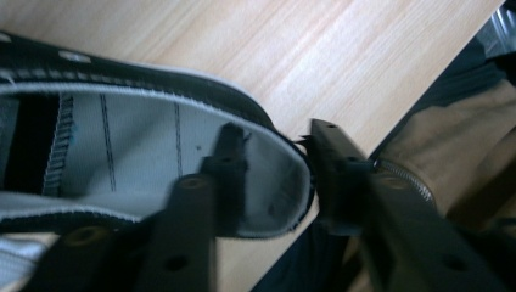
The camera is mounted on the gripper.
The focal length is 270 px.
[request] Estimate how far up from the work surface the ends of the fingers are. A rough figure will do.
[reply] About 41 millimeters
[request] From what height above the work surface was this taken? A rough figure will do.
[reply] About 141 millimeters
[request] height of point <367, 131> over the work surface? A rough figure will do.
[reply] About 0 millimeters
